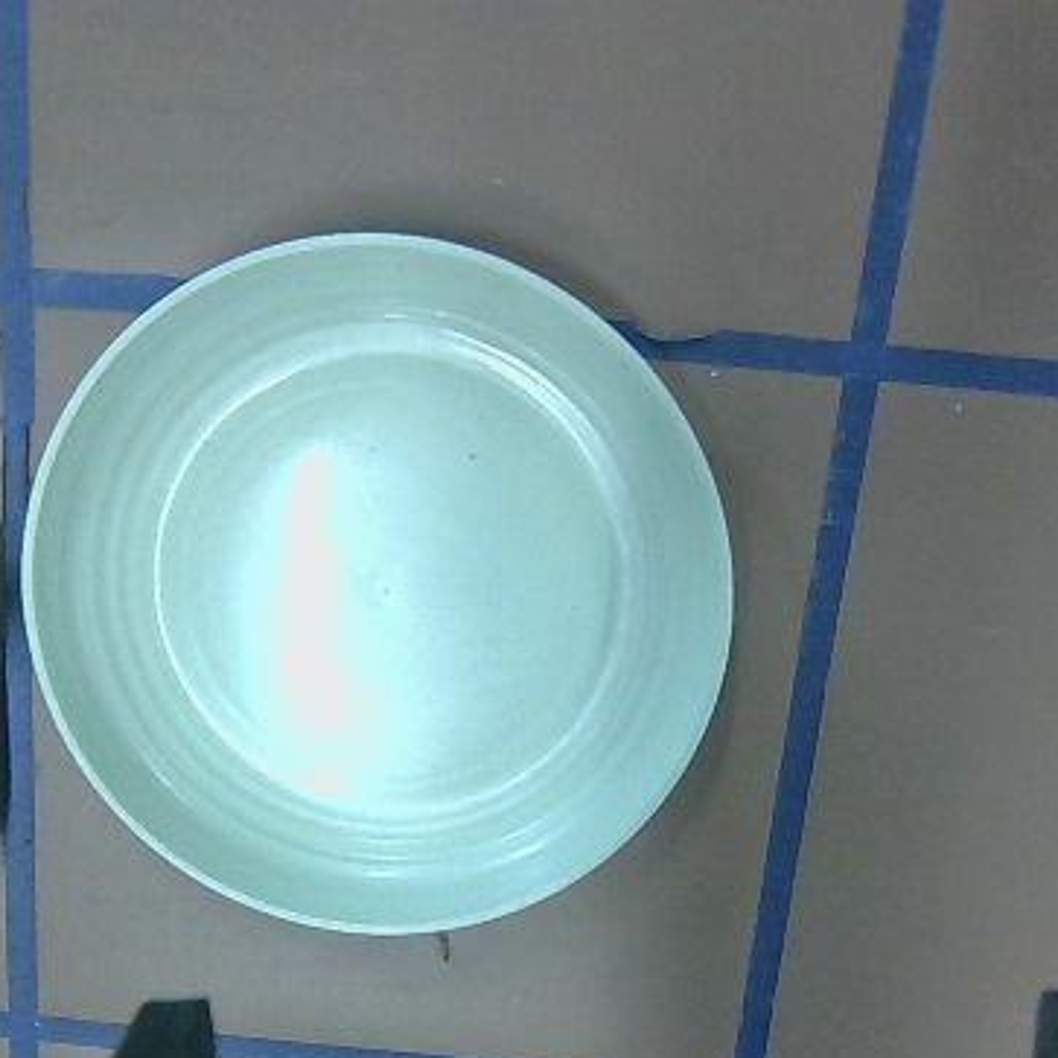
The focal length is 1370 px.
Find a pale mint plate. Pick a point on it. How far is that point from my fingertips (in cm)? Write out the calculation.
Where the fingertips would meet: pixel (622, 1026), depth ≈ 15.9 cm
Pale mint plate: pixel (380, 581), depth ≈ 39.6 cm
Ahead = object depth - fingertip depth = 39.6 - 15.9 = 23.7 cm
Right of the fingertips ≈ -5.3 cm
Down from the fingertips ≈ -7.2 cm
Straight-line distance = √(ahead² + right² + down²) = √(23.7² + (-5.3)² + (-7.2)²) = 25.3 cm
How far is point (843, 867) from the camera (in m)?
0.42
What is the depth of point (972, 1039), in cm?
43.9
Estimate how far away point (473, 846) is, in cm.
41.1
